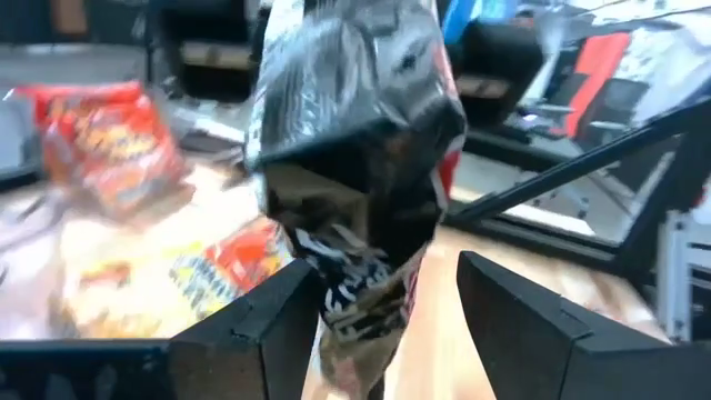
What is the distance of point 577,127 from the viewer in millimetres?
3198

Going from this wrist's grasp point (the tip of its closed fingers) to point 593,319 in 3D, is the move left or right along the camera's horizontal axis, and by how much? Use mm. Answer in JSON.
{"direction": "right", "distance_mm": 33}

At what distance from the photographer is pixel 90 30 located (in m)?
4.325

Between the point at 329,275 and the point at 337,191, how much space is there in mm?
26

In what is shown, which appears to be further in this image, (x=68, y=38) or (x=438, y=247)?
(x=68, y=38)

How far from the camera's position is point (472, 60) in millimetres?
183

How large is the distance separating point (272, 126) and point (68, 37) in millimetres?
5776

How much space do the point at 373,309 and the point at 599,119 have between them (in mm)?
3761

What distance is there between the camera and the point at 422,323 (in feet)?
1.082

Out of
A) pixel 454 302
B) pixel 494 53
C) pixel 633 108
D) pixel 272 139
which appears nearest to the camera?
pixel 272 139

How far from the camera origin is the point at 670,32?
10.433 ft

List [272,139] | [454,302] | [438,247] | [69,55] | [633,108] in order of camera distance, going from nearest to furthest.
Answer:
[272,139]
[454,302]
[438,247]
[633,108]
[69,55]

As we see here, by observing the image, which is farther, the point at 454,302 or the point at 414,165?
the point at 454,302

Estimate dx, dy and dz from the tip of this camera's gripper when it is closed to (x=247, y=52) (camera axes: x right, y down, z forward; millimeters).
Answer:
(-66, -95, 70)

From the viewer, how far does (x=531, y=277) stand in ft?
1.443

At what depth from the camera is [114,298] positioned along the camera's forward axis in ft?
0.801

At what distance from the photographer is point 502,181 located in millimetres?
824

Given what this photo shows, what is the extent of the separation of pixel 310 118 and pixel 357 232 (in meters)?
0.023

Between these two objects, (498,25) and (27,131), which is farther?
(27,131)

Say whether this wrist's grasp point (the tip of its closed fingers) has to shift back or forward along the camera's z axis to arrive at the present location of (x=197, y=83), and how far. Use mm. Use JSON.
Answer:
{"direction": "forward", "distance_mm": 83}

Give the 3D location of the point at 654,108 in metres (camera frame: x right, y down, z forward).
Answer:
(2.558, -0.820, 3.075)

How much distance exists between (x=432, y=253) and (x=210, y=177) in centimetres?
32.1

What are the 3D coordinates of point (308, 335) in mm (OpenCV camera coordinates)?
(-12, 32, 87)

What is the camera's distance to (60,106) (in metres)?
0.369

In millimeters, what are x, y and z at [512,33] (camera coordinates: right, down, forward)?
(75, -83, 175)

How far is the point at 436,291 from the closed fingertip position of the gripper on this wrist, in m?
0.287

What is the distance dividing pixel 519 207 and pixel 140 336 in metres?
0.576
